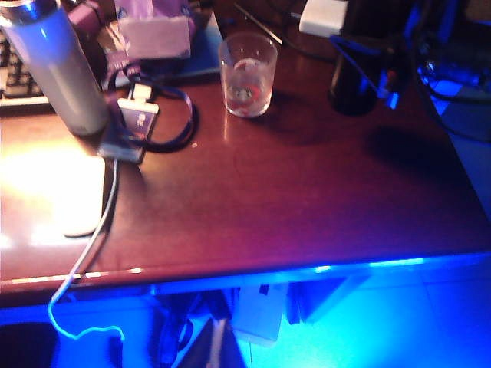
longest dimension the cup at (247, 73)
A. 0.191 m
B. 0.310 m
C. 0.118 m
C.
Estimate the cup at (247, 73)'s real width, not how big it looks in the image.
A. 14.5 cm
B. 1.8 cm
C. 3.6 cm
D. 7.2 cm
D.
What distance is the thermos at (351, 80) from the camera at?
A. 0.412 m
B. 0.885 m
A.
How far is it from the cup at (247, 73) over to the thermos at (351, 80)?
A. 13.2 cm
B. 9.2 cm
A.
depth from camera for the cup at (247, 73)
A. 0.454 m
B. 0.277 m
A.
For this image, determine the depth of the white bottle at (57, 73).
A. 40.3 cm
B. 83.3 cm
A.
